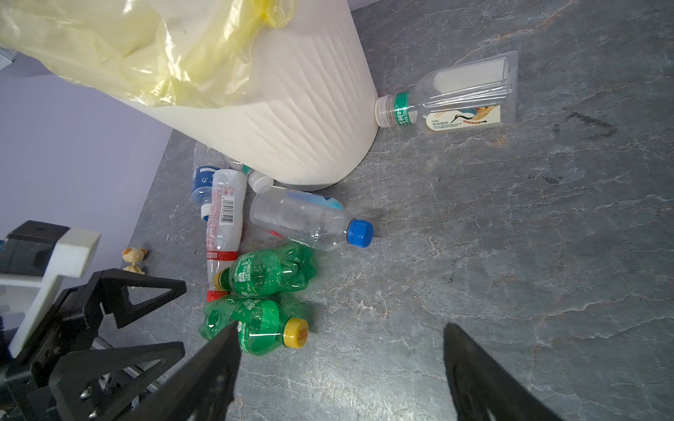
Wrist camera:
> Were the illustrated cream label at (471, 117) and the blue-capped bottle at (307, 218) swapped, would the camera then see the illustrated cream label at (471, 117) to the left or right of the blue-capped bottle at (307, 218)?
left
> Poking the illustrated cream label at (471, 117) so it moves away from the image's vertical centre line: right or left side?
left
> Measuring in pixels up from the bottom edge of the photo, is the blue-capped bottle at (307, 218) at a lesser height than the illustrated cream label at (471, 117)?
yes
